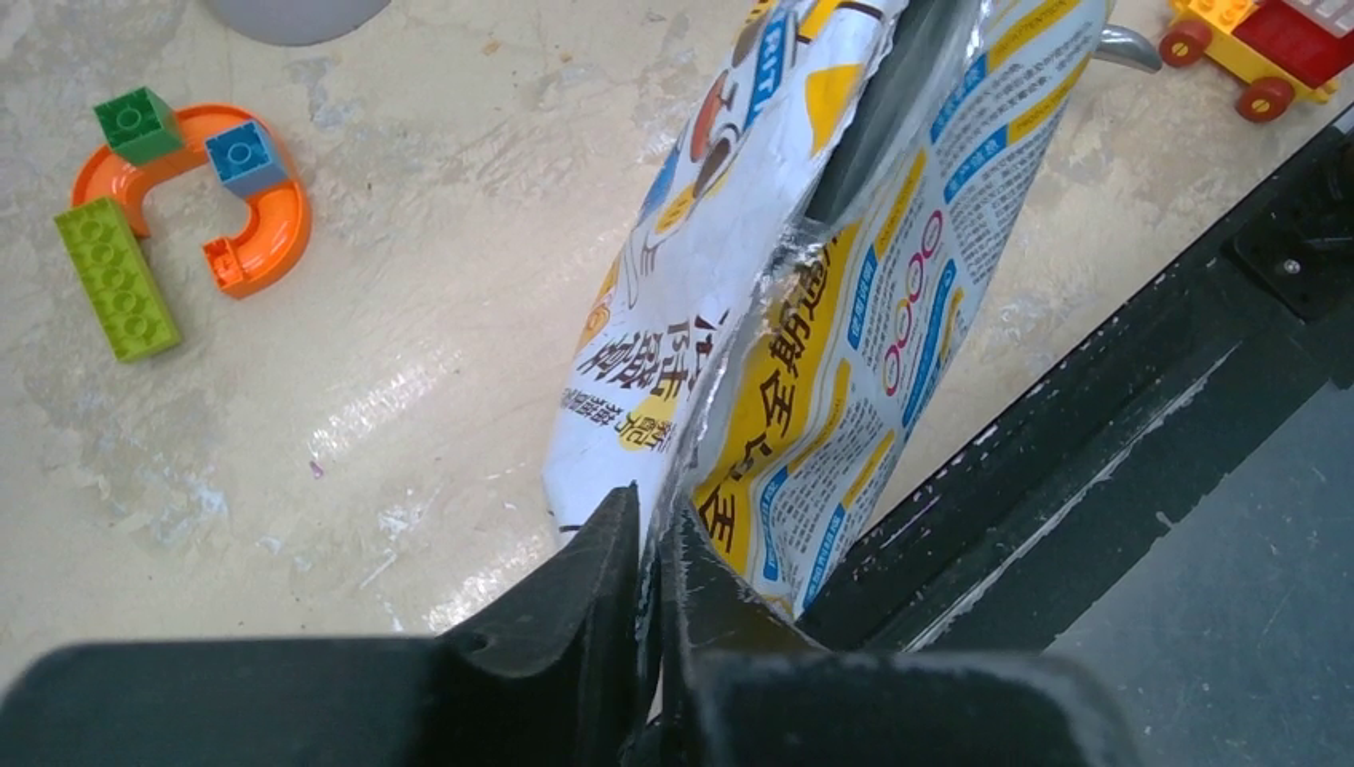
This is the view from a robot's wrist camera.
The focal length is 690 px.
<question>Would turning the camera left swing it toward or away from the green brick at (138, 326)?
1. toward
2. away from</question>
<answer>1. toward</answer>
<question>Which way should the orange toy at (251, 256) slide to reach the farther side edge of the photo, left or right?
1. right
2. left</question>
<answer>1. right</answer>
